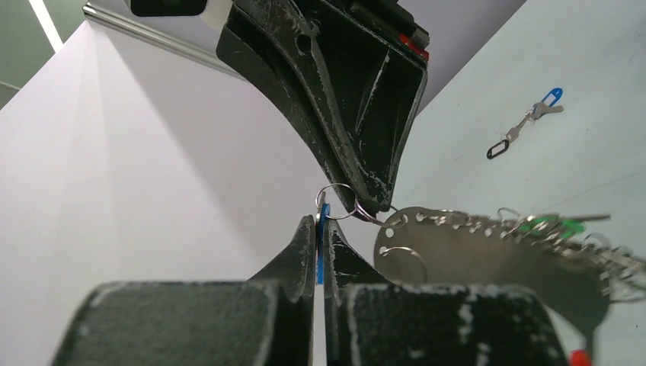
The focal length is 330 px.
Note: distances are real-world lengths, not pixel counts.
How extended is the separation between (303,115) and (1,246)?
29.12 inches

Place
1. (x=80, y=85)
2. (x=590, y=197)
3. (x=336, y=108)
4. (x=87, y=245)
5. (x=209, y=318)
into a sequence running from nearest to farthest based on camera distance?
(x=209, y=318) → (x=336, y=108) → (x=590, y=197) → (x=87, y=245) → (x=80, y=85)

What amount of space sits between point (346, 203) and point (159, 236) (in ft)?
2.195

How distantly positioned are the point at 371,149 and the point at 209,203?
0.692m

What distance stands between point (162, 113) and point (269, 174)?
0.306 metres

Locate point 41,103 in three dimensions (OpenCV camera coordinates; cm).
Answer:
(-63.1, -17.8, 72.1)

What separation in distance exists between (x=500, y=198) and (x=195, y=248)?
0.608 meters

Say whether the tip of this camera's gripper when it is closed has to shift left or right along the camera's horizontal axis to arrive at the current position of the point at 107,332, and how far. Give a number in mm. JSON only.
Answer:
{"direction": "left", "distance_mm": 20}

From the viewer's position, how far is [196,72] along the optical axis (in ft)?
2.975

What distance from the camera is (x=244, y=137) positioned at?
0.881 m

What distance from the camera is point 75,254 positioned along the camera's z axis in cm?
63.0

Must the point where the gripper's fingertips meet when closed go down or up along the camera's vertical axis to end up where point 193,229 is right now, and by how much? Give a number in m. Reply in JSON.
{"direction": "down", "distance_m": 0.083}

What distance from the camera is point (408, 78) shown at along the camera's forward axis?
0.165 m

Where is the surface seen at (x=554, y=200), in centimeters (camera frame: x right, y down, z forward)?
(29.5, 2.1, 41.7)

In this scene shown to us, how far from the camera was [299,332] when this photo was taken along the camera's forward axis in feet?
0.169

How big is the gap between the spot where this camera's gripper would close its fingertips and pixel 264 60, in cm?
8.6

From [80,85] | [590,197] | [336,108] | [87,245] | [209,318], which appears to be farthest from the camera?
[80,85]

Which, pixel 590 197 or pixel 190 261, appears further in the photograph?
pixel 190 261

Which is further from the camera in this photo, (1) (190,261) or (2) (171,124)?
(2) (171,124)

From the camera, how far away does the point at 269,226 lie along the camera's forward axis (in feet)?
2.632

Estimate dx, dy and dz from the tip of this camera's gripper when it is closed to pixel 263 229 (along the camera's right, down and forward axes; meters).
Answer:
(-0.147, 0.093, 0.644)

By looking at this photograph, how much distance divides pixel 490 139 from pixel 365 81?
499mm

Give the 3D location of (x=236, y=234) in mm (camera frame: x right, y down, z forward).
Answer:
(-207, 119, 765)

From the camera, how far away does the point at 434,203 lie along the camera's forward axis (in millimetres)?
680

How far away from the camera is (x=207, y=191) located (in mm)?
781

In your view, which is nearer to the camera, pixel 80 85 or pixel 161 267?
pixel 161 267

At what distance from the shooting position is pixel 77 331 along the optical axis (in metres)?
0.032
